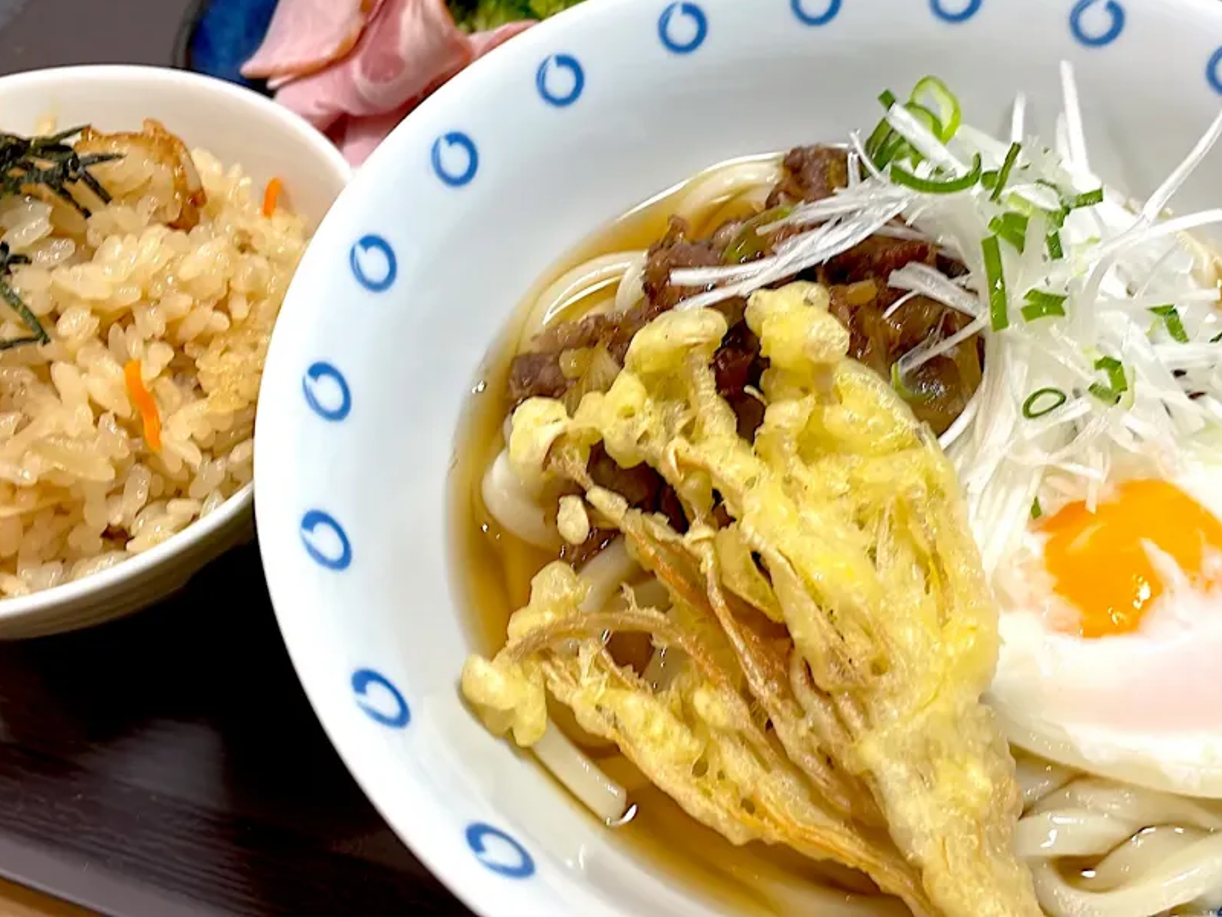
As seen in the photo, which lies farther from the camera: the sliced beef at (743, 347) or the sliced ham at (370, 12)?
the sliced ham
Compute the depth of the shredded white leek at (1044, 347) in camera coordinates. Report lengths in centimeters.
26.6 cm
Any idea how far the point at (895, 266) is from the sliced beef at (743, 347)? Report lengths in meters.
0.029 m
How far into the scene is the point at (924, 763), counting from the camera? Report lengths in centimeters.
23.0 cm
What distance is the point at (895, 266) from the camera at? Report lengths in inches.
10.9 in
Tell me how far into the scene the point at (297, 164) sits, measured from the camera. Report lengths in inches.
11.9 in
